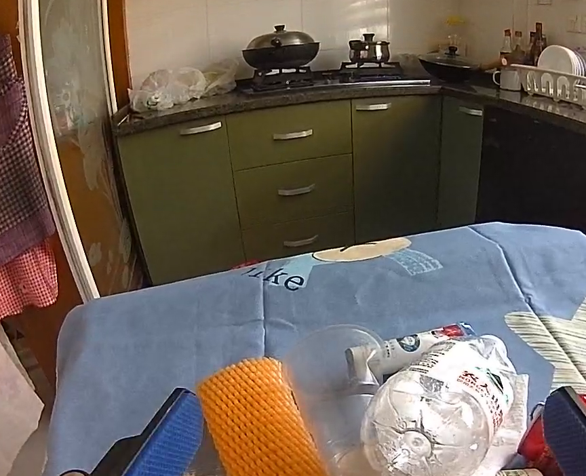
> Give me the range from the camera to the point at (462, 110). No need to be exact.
Roughly 57 in.
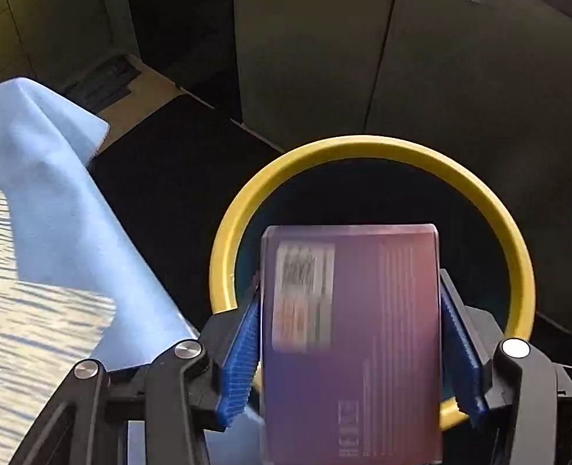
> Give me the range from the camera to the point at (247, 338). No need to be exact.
Roughly 4 in.
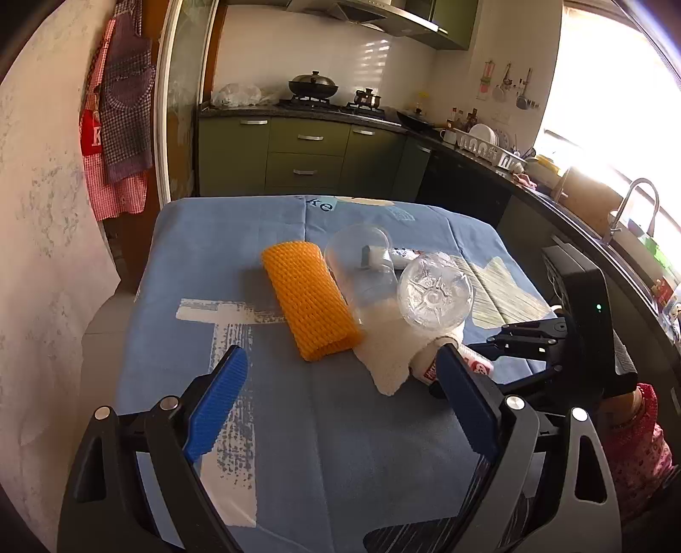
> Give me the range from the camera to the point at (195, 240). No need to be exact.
Roughly 12 in.
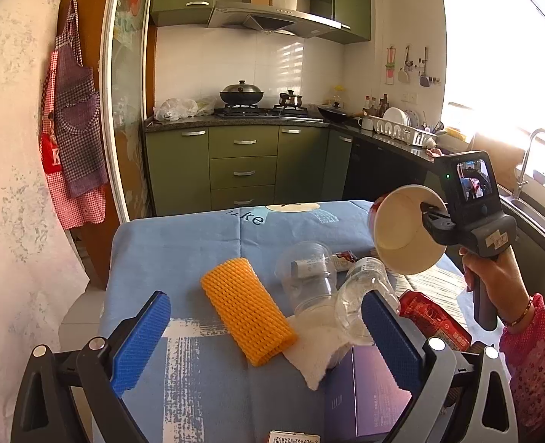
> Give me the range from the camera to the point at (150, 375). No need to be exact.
Roughly 7 in.
